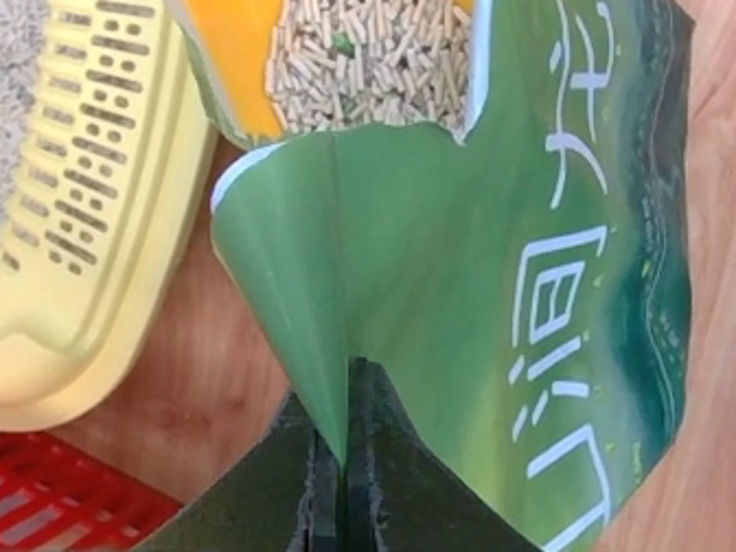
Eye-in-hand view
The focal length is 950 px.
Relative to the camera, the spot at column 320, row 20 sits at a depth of 17.0 cm.
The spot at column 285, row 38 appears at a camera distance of 17.1 cm.
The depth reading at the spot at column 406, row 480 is 9.6 cm.
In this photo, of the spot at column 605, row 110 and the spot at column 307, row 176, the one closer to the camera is the spot at column 307, row 176.
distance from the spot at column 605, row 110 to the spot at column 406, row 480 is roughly 13.7 cm
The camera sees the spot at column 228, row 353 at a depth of 44.6 cm.
